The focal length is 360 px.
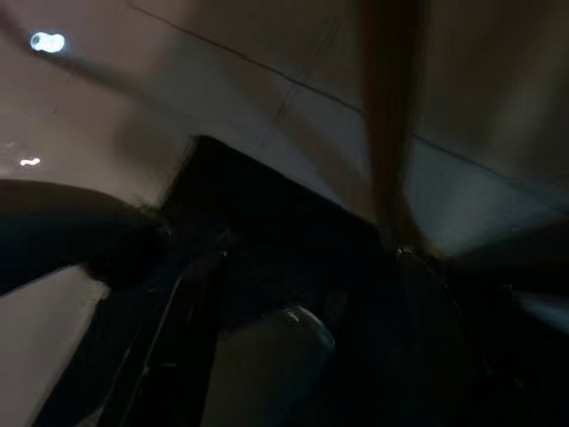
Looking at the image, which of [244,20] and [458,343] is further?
[244,20]

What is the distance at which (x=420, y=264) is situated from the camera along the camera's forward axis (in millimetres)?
104

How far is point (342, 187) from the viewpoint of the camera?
2.352 feet

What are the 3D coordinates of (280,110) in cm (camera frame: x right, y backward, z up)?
(-0.9, -79.6, 21.7)

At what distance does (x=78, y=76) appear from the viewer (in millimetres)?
896

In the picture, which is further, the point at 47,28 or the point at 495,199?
the point at 47,28

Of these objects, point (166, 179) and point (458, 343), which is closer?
point (458, 343)

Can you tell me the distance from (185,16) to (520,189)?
0.858 meters

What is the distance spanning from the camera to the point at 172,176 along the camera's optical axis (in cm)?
77.9

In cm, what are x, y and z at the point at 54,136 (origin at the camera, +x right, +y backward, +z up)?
(-55.0, -86.0, 17.4)

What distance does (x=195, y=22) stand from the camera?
2.959 feet

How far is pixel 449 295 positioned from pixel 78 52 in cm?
110.2

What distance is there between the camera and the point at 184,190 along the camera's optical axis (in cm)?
75.3

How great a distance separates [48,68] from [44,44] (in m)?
0.062

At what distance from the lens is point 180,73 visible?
86.8 centimetres

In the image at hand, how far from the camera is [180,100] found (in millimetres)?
847

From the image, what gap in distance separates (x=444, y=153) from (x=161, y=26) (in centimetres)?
74.3

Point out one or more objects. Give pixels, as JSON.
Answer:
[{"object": "blurred wooden leg", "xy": [387, 116]}]
